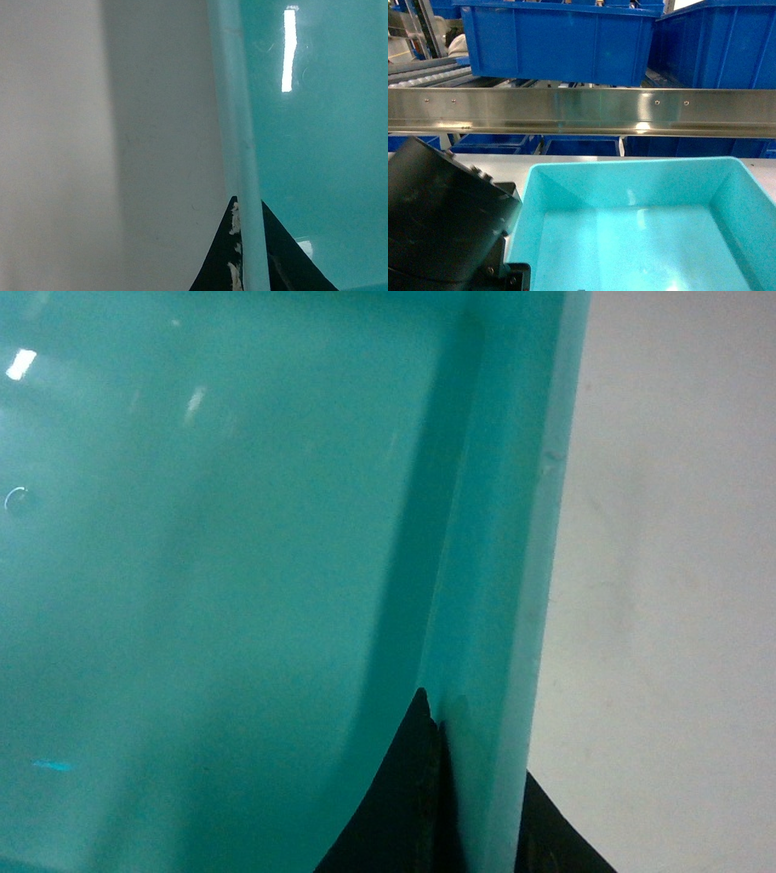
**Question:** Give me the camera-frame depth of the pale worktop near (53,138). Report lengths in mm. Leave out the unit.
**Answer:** 157

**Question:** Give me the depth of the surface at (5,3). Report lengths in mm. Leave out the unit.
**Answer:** 153

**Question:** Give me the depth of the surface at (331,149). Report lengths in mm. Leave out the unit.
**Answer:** 156

